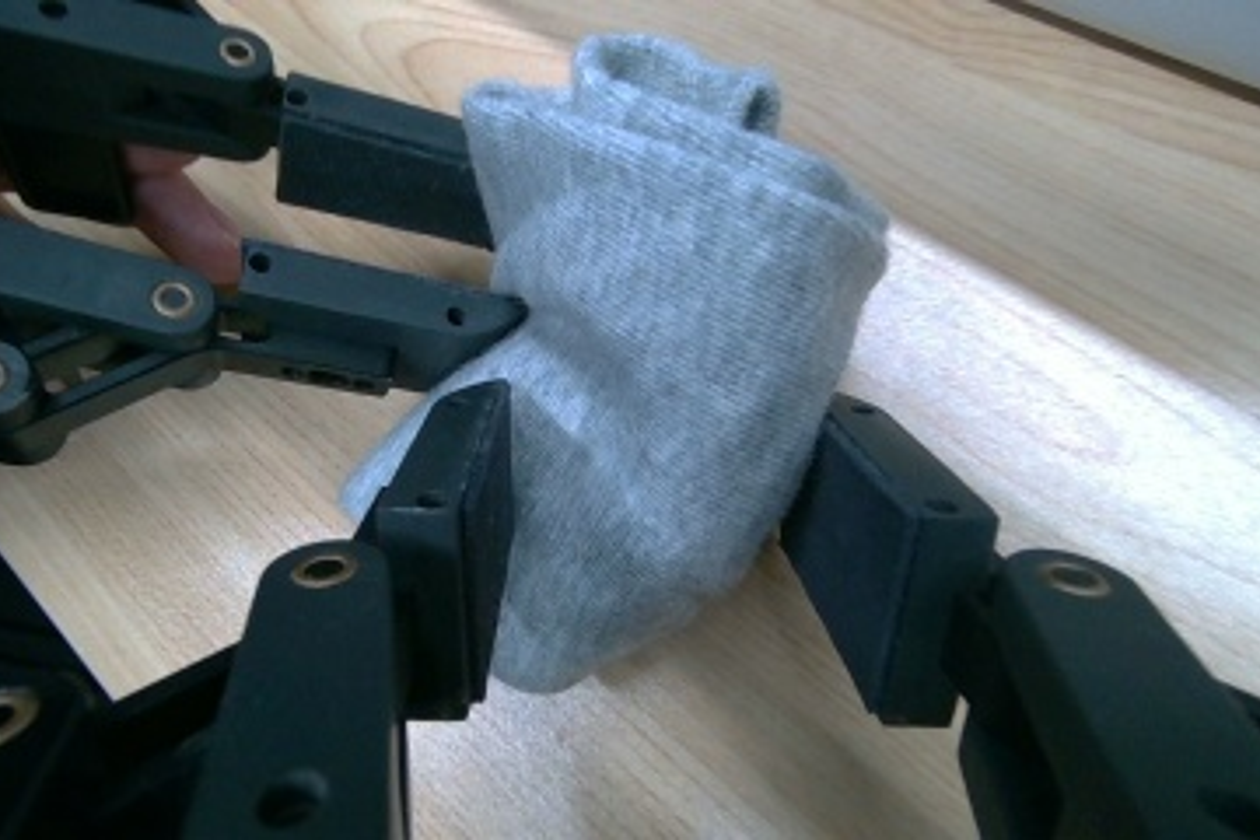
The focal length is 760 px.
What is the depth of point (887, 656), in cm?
7.2
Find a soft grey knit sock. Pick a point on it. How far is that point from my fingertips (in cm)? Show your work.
Where the fingertips would meet: at (646, 464), depth: about 11.2 cm
Soft grey knit sock: at (694, 246), depth: about 7.8 cm
Forward = object depth - fingertip depth = 7.8 - 11.2 = -3.4 cm
Right of the fingertips: about 0.2 cm
Down from the fingertips: about -2.4 cm
Total distance = sqrt(forward^2 + right^2 + down^2) = sqrt((-3.4)^2 + 0.2^2 + (-2.4)^2) = 4.2 cm
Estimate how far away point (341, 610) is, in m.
0.06
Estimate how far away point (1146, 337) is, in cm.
11.1
